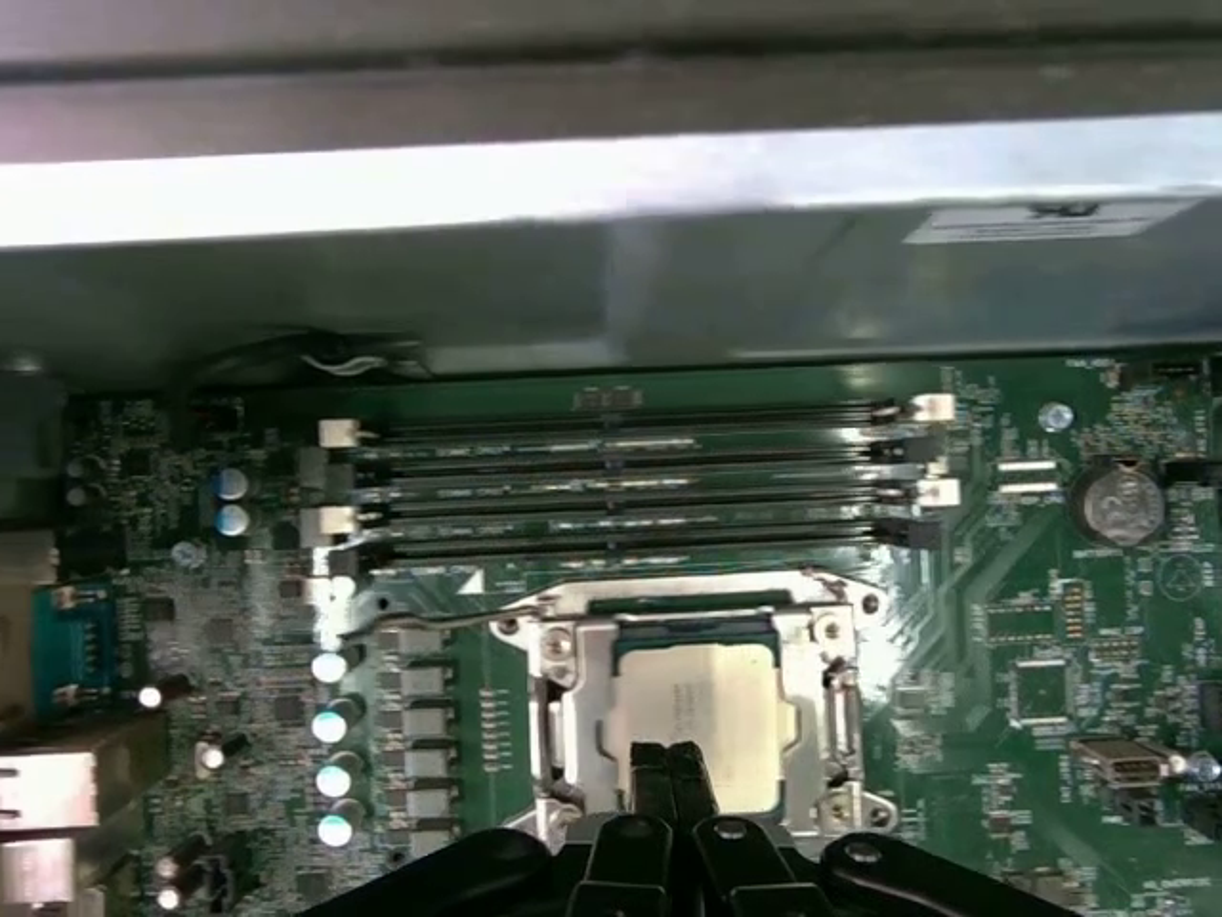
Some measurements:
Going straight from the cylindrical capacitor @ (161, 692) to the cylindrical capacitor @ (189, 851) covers 4.1 centimeters.
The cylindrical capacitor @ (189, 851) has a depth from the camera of 18.7 centimeters.
